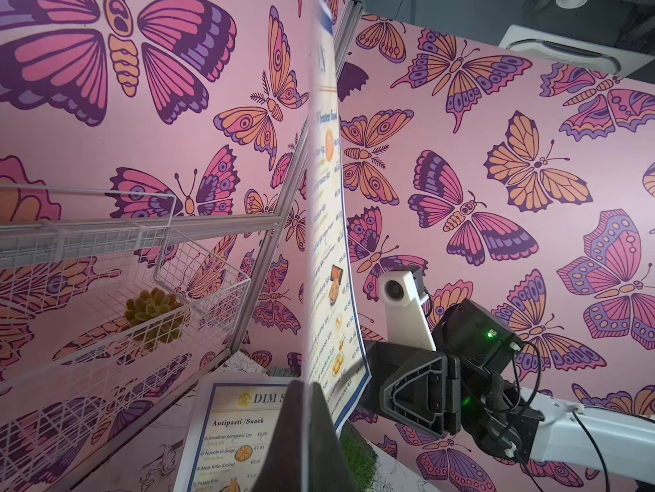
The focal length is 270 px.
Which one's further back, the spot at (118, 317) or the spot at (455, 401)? The spot at (118, 317)
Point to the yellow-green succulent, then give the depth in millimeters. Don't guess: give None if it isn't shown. (154, 311), 290 millimeters
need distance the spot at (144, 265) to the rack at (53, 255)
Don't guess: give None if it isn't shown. Roughly 162 millimeters
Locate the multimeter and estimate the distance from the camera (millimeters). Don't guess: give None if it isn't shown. None
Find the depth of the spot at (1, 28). Roughly 195 millimeters
